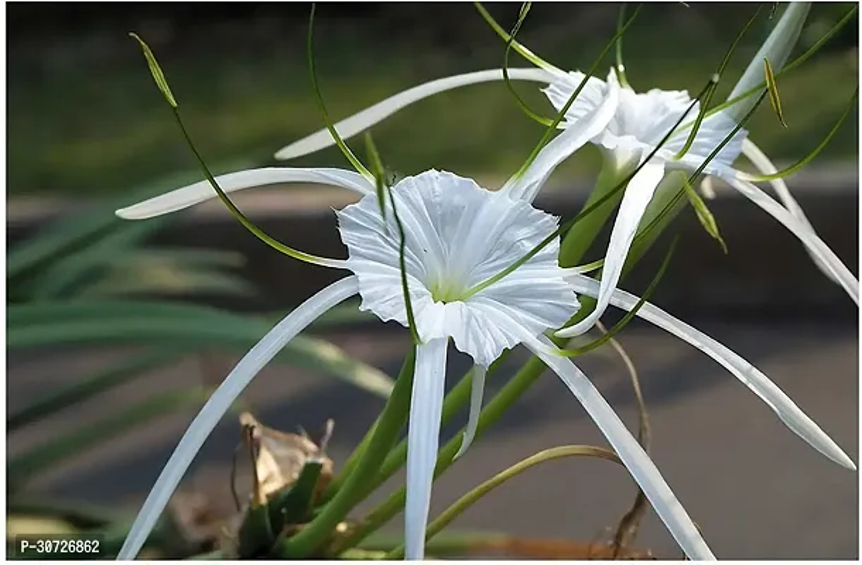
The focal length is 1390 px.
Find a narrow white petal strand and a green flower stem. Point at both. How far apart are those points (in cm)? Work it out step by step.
Narrow white petal strand: pixel (731, 365), depth ≈ 34.9 cm
Green flower stem: pixel (515, 386), depth ≈ 42.3 cm
Offset in the image plane ≈ 5.1 cm
Depth offset = 42.3 - 34.9 = 7.4 cm
Distance = √(offset in the image plane² + depth offset²) = √(5.1² + 7.4²) = 9.0 cm
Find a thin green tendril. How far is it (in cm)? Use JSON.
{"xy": [581, 212], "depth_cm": 36.8}
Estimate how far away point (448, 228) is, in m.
0.358
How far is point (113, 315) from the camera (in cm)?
61.2
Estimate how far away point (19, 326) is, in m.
0.574
